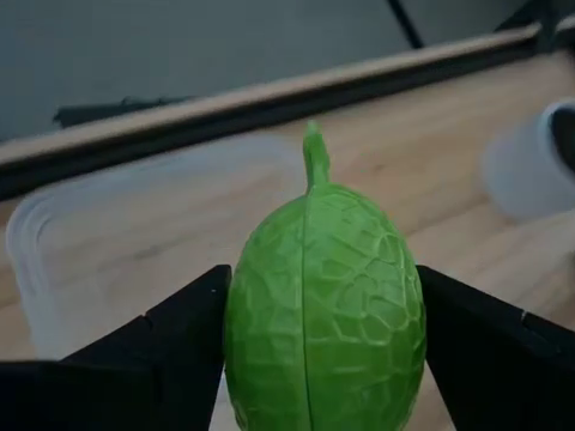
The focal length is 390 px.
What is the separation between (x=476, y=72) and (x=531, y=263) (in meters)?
0.217

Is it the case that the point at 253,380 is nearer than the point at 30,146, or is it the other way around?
the point at 253,380

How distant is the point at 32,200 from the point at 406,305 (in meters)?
0.268

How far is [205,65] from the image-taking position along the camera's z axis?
1.274 m

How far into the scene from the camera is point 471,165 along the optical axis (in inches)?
15.27

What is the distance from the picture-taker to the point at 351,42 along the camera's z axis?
1.484 meters

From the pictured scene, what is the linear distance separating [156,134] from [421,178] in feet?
0.778

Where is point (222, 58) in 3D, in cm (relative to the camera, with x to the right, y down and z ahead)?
(-21.9, -52.8, 130.1)

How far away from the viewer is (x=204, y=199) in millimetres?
297

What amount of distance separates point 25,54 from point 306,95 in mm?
1152

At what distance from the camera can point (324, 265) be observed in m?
0.080

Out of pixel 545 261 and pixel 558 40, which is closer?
pixel 545 261

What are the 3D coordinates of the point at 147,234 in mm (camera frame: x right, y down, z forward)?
(-100, 13, 277)

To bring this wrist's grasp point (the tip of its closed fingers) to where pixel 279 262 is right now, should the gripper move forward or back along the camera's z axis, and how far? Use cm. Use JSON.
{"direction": "back", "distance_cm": 2.8}

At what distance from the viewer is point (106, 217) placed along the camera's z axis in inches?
10.71

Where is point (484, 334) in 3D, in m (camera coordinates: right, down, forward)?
(0.037, 0.022, 0.072)

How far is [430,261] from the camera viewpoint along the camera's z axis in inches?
13.37

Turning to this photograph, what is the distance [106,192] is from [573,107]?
15.50 inches

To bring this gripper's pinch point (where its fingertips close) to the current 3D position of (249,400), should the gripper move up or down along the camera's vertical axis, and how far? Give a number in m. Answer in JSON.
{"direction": "down", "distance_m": 0.017}

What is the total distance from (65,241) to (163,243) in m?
0.064

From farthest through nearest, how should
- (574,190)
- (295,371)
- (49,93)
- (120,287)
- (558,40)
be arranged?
(49,93), (558,40), (574,190), (120,287), (295,371)

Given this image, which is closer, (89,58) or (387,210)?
(387,210)

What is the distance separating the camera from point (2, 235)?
251 millimetres

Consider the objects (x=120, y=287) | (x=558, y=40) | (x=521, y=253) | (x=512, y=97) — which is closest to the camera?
(x=120, y=287)

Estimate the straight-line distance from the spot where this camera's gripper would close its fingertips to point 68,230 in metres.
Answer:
0.221

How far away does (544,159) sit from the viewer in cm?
32.9

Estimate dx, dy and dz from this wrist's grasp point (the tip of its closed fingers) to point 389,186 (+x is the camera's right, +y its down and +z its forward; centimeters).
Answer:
(8.3, -4.7, 24.2)
